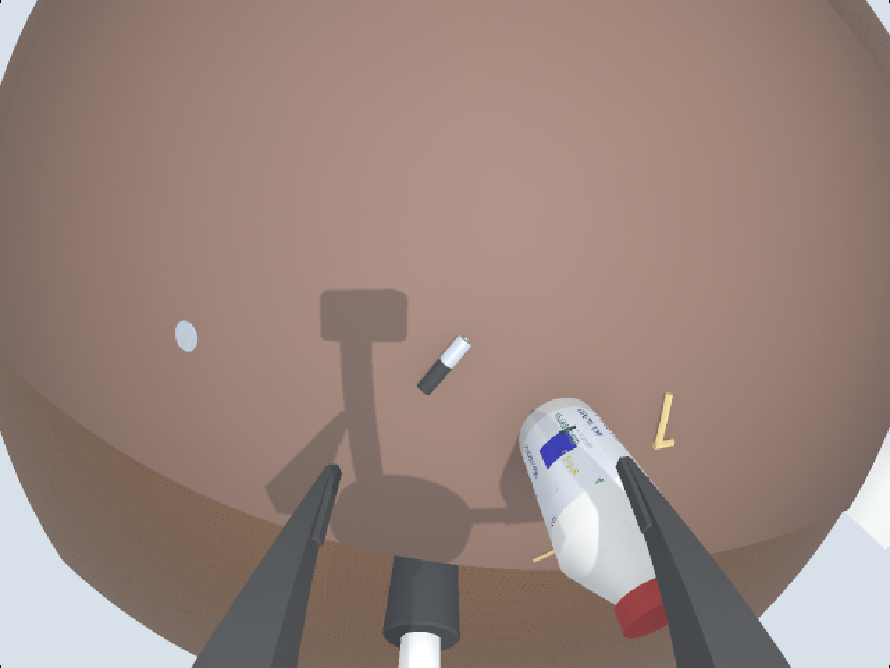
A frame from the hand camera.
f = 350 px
Is the hex key located on the left relative to the gripper in this image? Yes or no?
=> No.
Report the bottle's offset above or below the gripper's aim line in the end effector's frame.
=> A correction of 2.7 centimetres down.
How much left-right adjustment before the fingers are lined up with the bottle?
=> My estimate is 5.0 centimetres to the right.
What planar nudge makes the fingers point straight at pixel (x=342, y=60)?
=> About 8.6 centimetres to the left and 17.9 centimetres up.
To have my jaws aim straight at pixel (x=830, y=283), which way in my camera view: up or down?
=> Move the hand up.
How far are the fingers' ends from the coin?
=> Close to 24.5 centimetres.
Sideways and up-down adjustment to point the claw at pixel (x=423, y=501)?
=> Translate 3.3 centimetres to the left and 13.8 centimetres down.
